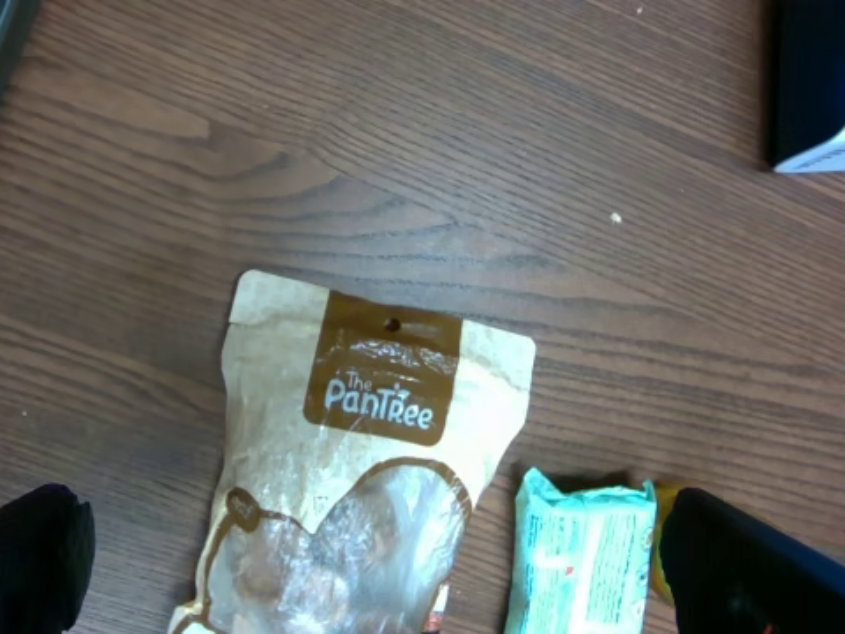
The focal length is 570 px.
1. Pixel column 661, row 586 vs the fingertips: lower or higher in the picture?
lower
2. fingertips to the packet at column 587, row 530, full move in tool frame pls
11.6cm right, then 15.2cm down, then 14.2cm forward
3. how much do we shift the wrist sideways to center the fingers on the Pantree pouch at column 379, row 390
1.0cm right
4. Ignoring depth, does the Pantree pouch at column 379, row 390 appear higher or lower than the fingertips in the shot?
higher
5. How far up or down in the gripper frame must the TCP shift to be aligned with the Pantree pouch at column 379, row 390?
7.7cm down
